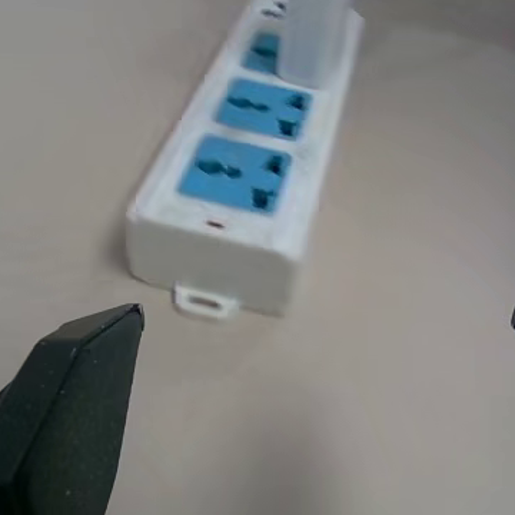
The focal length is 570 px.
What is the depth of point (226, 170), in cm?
18.7
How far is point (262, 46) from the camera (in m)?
0.235
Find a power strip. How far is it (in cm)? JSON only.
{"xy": [221, 215], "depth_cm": 17.3}
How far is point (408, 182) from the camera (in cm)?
23.5
